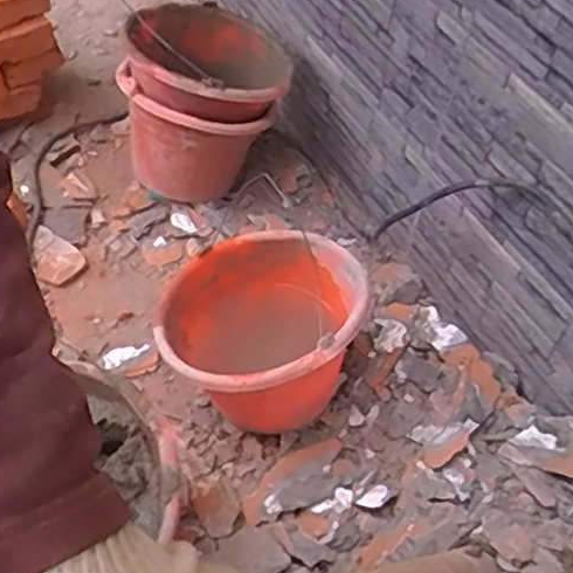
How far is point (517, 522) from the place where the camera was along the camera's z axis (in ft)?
2.893

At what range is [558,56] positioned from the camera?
0.750m

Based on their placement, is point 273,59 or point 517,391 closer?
point 517,391

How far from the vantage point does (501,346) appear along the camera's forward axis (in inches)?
39.34

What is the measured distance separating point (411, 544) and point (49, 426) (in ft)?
2.192

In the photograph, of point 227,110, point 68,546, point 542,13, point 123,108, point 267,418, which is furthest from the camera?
point 123,108

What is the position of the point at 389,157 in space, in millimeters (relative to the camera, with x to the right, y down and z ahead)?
(146, -183, 1090)

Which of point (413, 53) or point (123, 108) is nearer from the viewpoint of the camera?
point (413, 53)

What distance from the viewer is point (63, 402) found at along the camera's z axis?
29.9cm

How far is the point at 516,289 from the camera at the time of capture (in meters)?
0.932

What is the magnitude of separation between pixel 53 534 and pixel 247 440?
705mm

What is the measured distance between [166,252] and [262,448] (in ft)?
1.130

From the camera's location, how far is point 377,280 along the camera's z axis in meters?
1.118

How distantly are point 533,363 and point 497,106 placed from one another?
315mm

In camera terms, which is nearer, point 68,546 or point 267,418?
point 68,546

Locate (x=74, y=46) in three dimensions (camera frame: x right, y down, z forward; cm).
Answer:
(-41.8, -47.3, 148.7)

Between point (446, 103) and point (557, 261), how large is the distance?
23.1cm

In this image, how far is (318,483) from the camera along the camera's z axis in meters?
0.926

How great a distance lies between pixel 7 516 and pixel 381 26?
33.53 inches

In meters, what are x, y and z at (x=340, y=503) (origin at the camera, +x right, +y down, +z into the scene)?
(0.063, 0.253, 0.920)

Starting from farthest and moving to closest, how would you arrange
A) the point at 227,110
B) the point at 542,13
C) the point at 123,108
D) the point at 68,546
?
1. the point at 123,108
2. the point at 227,110
3. the point at 542,13
4. the point at 68,546

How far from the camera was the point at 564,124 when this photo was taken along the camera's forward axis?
0.769 metres

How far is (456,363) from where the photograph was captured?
102.5 centimetres
